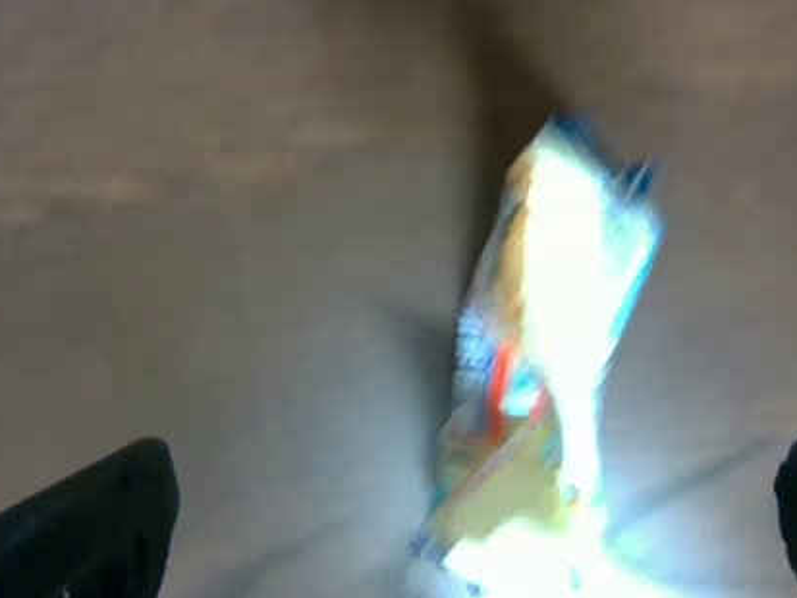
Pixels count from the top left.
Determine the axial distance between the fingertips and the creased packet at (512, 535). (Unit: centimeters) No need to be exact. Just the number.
9
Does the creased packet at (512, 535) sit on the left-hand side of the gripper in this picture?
No.
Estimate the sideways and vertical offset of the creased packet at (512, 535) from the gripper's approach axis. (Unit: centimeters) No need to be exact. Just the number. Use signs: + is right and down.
[2, 12]
